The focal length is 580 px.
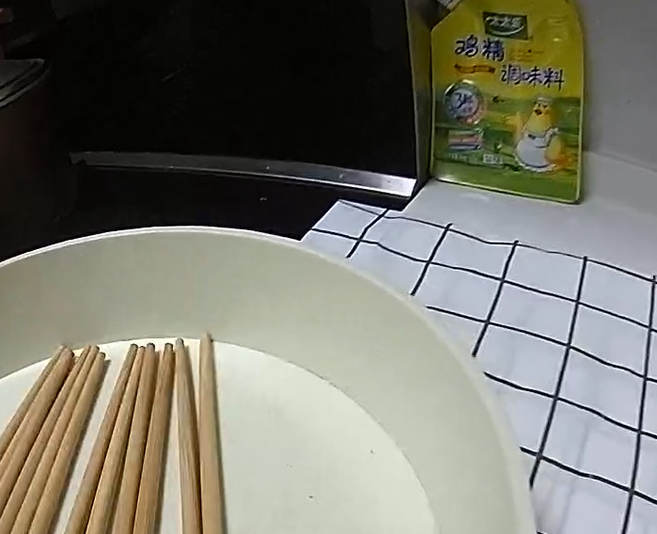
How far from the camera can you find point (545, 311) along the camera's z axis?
313mm

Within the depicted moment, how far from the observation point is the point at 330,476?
20.1cm

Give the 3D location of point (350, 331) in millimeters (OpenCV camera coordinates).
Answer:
(8, 24, 222)

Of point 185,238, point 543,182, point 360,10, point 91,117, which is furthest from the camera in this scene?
point 91,117

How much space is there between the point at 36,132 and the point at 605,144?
1.373 ft

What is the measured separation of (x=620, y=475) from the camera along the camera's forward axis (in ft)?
0.733

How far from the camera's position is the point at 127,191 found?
527 millimetres

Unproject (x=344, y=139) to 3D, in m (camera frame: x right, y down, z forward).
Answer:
(0.016, -0.106, 0.474)

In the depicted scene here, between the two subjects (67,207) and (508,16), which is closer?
(67,207)

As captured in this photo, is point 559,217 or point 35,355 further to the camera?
point 559,217

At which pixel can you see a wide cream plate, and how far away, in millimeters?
(477, 390), 158 millimeters

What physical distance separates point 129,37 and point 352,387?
433mm

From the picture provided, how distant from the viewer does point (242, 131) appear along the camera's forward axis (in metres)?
0.515

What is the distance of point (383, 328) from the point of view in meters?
0.206

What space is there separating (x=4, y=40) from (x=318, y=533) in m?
0.356

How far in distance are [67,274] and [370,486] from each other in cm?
16.9

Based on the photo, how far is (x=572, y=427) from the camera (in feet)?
0.814

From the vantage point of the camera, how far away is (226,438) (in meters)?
0.218
